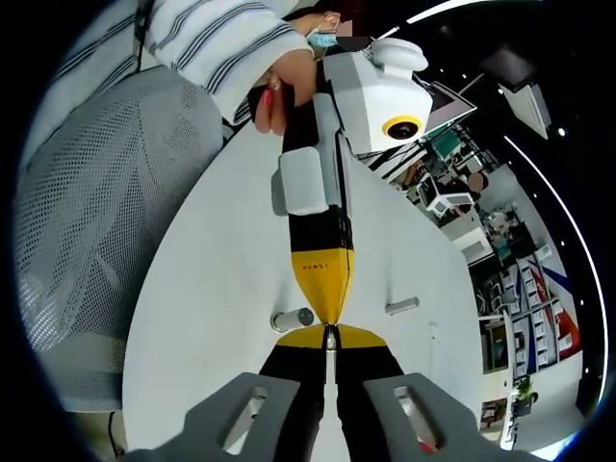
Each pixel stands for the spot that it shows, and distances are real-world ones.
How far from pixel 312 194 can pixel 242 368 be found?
0.207m

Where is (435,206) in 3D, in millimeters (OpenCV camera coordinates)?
(1326, -345, 2085)

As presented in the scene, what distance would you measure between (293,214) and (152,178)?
0.746 feet

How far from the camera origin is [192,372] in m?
0.147

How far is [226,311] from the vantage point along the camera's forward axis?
0.206 m

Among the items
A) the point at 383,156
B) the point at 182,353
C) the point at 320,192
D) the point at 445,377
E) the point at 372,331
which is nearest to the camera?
the point at 320,192

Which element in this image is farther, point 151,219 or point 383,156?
point 383,156

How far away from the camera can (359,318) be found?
1.033 ft

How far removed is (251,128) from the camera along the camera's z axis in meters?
0.375

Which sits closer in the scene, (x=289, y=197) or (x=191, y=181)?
(x=289, y=197)

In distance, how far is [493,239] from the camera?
2962 mm

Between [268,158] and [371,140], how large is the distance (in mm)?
278

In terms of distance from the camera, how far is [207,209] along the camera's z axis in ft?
0.810

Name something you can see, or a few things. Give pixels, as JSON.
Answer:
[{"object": "mesh chair", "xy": [107, 221]}]

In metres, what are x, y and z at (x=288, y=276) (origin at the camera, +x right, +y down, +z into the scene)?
(-0.045, 0.056, 0.277)

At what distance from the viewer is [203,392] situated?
0.463 ft

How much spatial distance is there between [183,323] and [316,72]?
0.254 metres

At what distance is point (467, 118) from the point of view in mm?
1286
